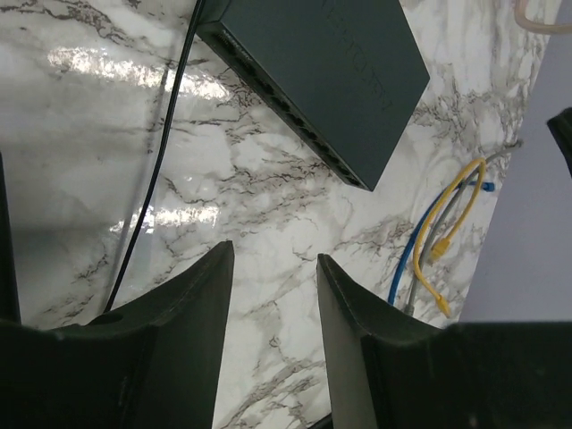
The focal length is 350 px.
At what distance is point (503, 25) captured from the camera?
1.288 feet

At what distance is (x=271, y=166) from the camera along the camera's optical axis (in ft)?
0.699

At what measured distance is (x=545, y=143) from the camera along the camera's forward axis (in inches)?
22.38

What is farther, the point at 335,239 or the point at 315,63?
the point at 335,239

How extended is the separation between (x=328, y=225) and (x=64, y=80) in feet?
0.626

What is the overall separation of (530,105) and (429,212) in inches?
14.00

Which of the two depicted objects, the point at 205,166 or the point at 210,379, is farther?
the point at 205,166

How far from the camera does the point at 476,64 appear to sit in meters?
0.374

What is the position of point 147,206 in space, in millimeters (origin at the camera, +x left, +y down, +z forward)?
(67, -6, 166)

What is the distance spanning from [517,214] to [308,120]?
56.8 centimetres

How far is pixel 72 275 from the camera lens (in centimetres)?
15.2

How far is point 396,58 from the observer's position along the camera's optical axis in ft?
0.738

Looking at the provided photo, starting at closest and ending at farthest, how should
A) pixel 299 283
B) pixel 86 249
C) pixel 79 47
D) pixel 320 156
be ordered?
pixel 79 47, pixel 86 249, pixel 320 156, pixel 299 283

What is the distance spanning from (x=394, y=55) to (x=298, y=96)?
89 mm

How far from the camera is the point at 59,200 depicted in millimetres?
140

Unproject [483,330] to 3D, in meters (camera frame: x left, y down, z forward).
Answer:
(-0.018, 0.010, 0.032)

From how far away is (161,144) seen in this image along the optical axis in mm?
161
